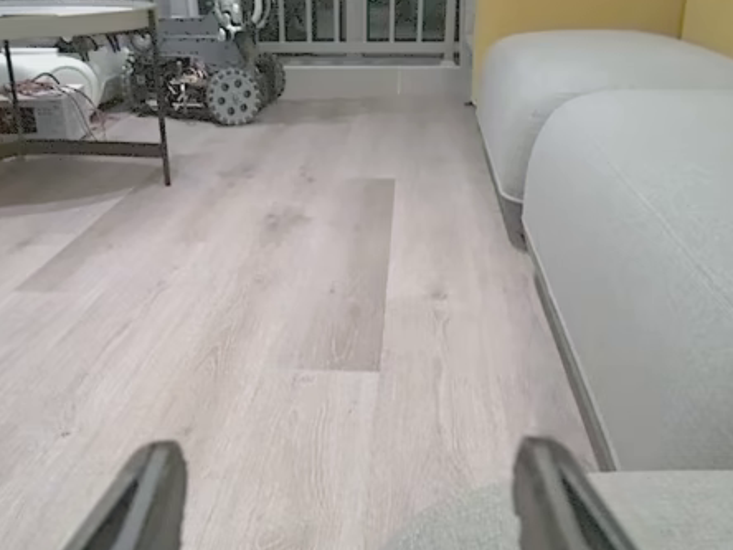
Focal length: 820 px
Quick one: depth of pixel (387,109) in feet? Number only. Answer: 10.6
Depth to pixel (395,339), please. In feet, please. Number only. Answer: 4.5
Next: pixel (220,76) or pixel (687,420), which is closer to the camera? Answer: pixel (687,420)
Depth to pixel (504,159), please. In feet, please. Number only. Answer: 5.9
